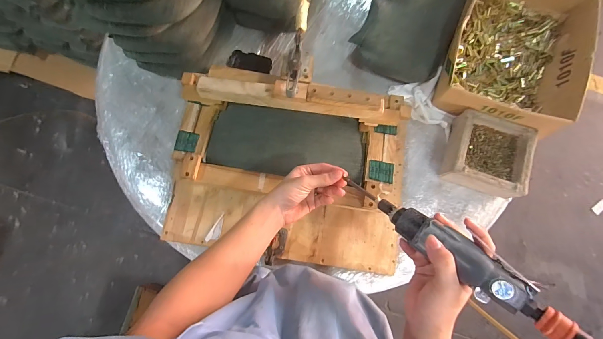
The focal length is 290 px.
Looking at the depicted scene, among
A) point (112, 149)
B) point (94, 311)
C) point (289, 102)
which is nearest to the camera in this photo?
point (289, 102)

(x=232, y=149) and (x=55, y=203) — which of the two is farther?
(x=55, y=203)

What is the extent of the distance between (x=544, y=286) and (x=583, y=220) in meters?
0.40

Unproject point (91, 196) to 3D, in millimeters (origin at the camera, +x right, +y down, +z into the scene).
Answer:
(-1053, 138, 1481)

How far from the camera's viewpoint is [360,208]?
66.8 centimetres

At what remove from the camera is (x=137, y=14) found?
1.715 feet

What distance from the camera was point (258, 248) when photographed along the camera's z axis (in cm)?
45.9

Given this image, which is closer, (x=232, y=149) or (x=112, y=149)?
(x=232, y=149)

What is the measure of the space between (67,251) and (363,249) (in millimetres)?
1490

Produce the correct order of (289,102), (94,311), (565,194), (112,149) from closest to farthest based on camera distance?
(289,102), (112,149), (94,311), (565,194)

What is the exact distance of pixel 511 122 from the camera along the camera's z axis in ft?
2.26

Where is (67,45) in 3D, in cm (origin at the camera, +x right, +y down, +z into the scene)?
(-100.7, -53.4, 127.1)

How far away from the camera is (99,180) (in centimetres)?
150.6

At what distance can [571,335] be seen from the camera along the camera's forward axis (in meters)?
0.29

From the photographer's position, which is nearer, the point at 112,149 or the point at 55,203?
the point at 112,149

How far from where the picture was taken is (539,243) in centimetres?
147.3

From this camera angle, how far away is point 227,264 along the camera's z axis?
0.42 metres

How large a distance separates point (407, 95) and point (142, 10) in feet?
2.00

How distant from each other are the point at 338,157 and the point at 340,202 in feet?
0.33

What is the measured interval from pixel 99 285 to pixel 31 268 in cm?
36.5

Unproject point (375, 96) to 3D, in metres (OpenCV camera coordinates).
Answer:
(0.156, -0.153, 0.618)

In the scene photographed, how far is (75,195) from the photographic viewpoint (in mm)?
1505

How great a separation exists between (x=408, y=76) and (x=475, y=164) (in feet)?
0.88
